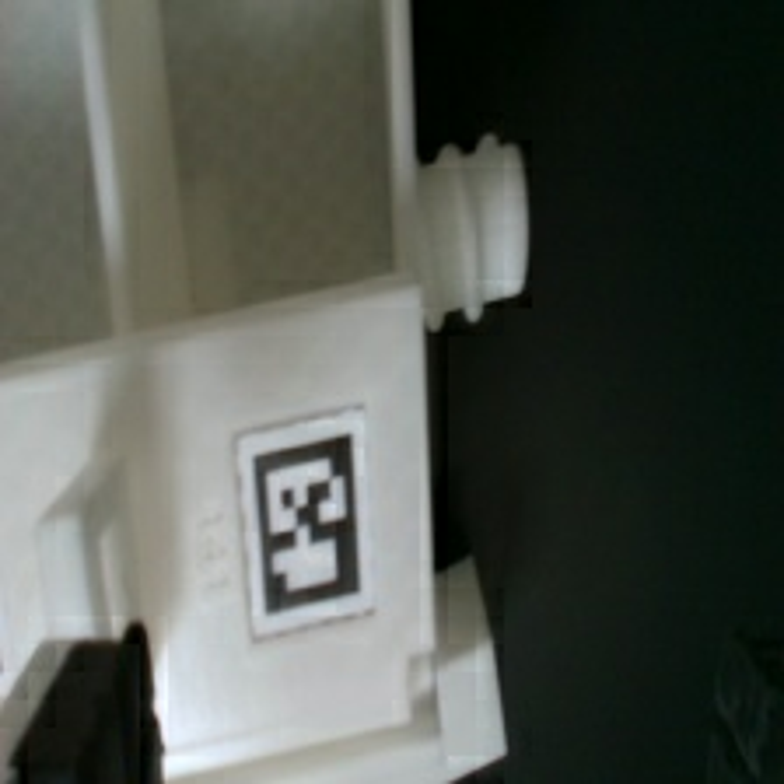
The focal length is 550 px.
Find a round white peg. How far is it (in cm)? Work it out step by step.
Position in the image: (481, 218)
Opposite edges: (418, 232), (526, 232)
Size in pixels = 526 - 418 = 108 px
Physical size ≈ 2.5 cm
Distance from the camera = focal length * physical size / size in pixels = 550 * 2.5 / 108 = 12.7 cm
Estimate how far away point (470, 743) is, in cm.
15.3
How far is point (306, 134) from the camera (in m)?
0.15
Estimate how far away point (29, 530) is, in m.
0.11
